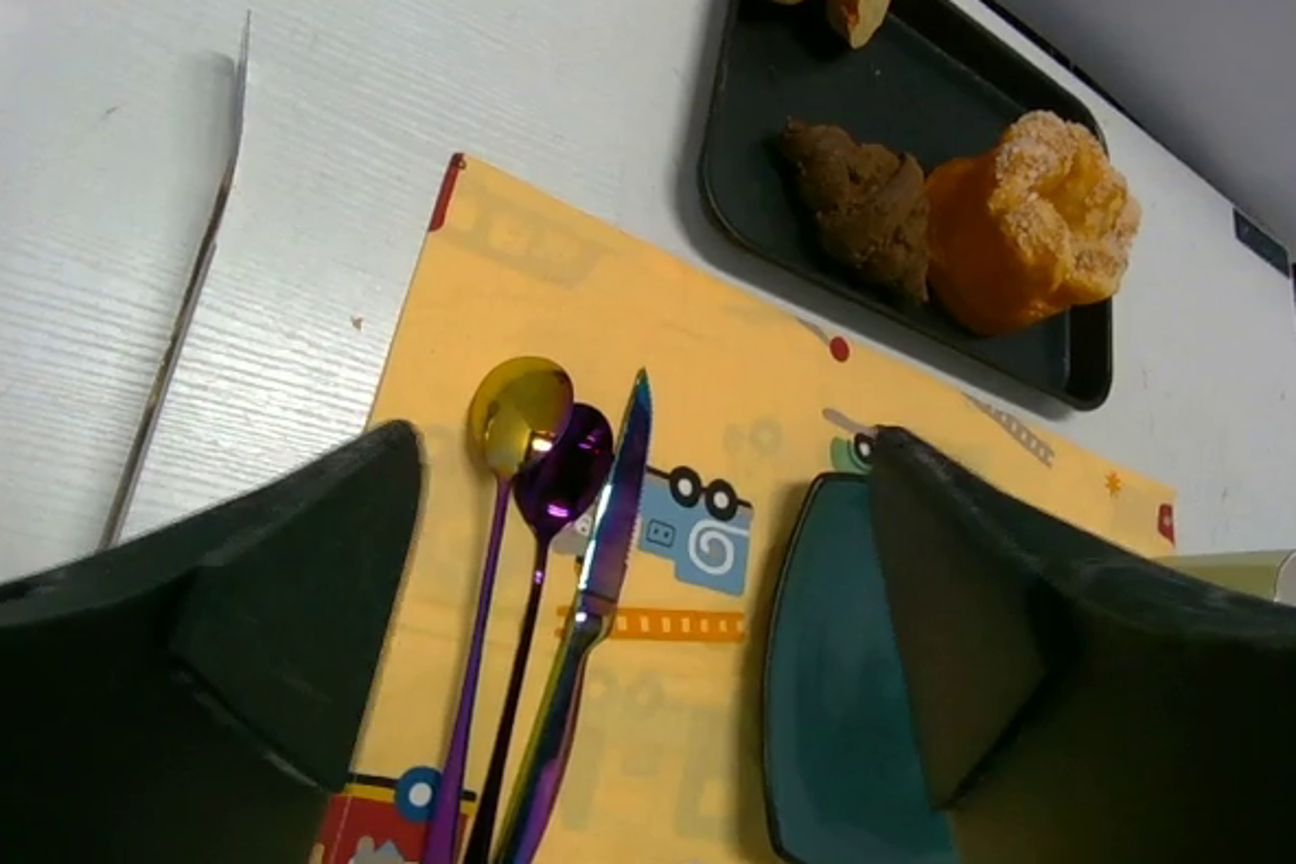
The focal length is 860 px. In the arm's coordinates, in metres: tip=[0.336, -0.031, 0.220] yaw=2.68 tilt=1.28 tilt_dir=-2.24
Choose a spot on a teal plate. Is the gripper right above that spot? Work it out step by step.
Teal plate: pixel (848, 799)
Spot straight below the gripper: (339, 540)
Error right in the picture ≈ -0.005 m (as if seen from straight overhead; perspective puts the point's pixel right of the landing spot)
Error up in the picture ≈ -0.049 m
Picture right, in the arm's axes = (cos(yaw), sin(yaw)) = (cos(2.68), sin(2.68)) = (-0.895, 0.445)
Picture up, in the arm's axes = (-sin(yaw), cos(yaw)) = (-0.445, -0.895)
Move = error right × picture right + error up × picture up = -0.005 × (-0.895, 0.445) + (-0.049) × (-0.445, -0.895) = (0.026, 0.042) m
Target = tip + move = (0.336, -0.031) + (0.026, 0.042) = (0.362, 0.011) m
Distance to move = √(0.026² + 0.042²) = 0.049 m
Lined up (within 0.02 m)? 0.049 ≥ 0.02, so no
